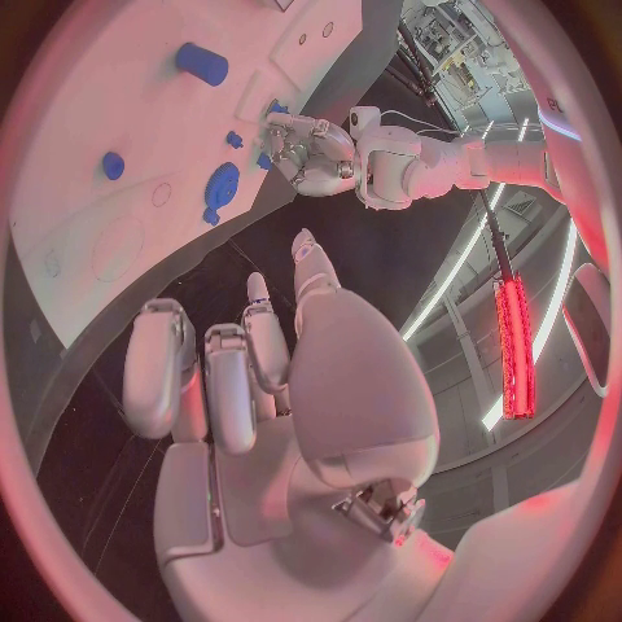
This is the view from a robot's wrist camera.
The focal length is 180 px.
Q1. Depth comparison between point (253, 121) and point (398, 250): which is farther?
A1. point (398, 250)

Q2. Depth comparison between point (438, 231) and point (442, 358): which is farther?
A2. point (442, 358)

Q3. Depth comparison between point (198, 135) and point (182, 185): which is farther?
A3. point (182, 185)

Q4. I want to know how far point (217, 255) is from the camera.
A4. 0.751 metres

Q5. Distance, point (198, 135) to point (438, 231)?
A5. 1.450 metres

